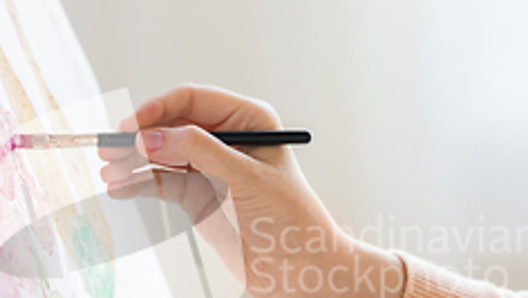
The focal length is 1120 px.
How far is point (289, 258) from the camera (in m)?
0.770
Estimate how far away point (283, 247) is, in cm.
76.5
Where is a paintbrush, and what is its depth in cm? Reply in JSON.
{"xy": [133, 135], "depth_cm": 66.9}
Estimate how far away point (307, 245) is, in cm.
76.6
